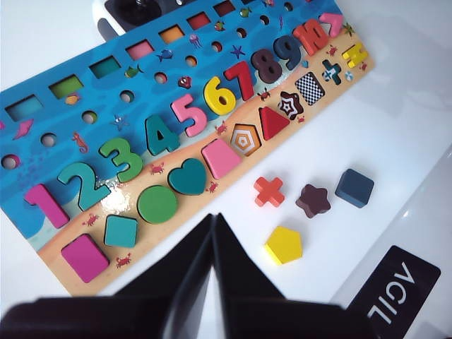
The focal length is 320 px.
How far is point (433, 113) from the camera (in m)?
0.43
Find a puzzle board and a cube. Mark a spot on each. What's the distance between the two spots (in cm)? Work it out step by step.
Puzzle board: pixel (205, 87), depth ≈ 32.5 cm
Cube: pixel (355, 186), depth ≈ 33.7 cm
Gap across the image ≈ 18.6 cm
Depth gap = 33.7 − 32.5 = 1.2 cm
Total distance = √(gap across the image² + depth gap²) = √(18.6² + 1.2²) = 18.6 cm
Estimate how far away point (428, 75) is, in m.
0.45
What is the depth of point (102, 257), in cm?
26.4
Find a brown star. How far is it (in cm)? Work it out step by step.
Location: (313, 200)
Edges: (303, 188), (324, 211)
Size in pixels = √((324 − 303)² + (211 − 188)²) = 31 px
Physical size ≈ 3.1 cm
Depth = focal length × physical size ÷ size in pixels = 320 × 3.1 ÷ 31 = 32.0 cm
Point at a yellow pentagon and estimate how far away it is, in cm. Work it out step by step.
Location: (283, 245)
Edges: (277, 226), (290, 261)
Size in pixels = √((290 − 277)² + (261 − 226)²) = 37 px
Physical size ≈ 3.3 cm
Depth = focal length × physical size ÷ size in pixels = 320 × 3.3 ÷ 37 = 28.5 cm
